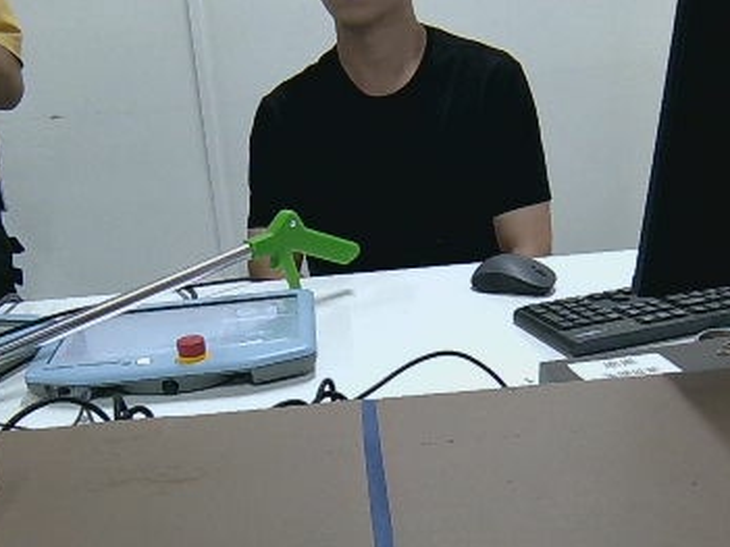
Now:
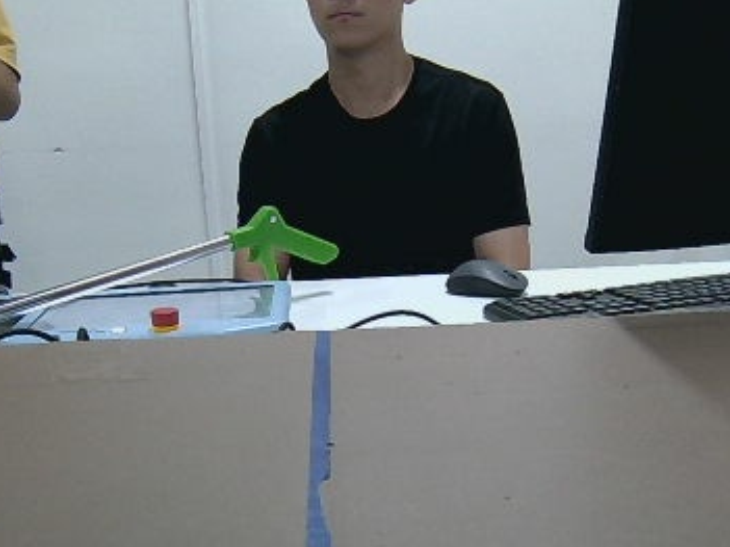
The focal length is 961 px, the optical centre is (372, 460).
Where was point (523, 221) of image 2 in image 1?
[544, 198]
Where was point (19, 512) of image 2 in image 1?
out of view
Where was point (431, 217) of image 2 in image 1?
[450, 197]
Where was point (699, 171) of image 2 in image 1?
out of view
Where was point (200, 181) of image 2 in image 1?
[203, 143]
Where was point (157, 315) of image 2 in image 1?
[183, 345]
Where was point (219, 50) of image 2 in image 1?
[217, 5]
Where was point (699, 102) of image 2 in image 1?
out of view
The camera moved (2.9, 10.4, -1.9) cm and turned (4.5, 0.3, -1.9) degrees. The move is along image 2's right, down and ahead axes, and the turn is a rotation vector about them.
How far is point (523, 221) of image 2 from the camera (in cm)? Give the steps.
In image 1: (544, 198)
Lens distortion: small
With the camera's turn undone = (544, 198) rotated by (-4.5, -0.3, 1.9) degrees = (543, 283)
Disparity in y = 283 - 221 = 62 px
Pixels from centre = 283 - 460 = -177 px
Depth = (focal length * move down - pixels from centre * move ahead) / disparity = (961 * 10.4 - (-177) * (-1.9)) / 62 = (9994.4 - 336.3) / 62 = 9658.1 / 62 = 155.8 cm
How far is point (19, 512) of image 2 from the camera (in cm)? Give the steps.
In image 1: out of view, so can't triangulate
Depth by eye ~ 41.8 cm
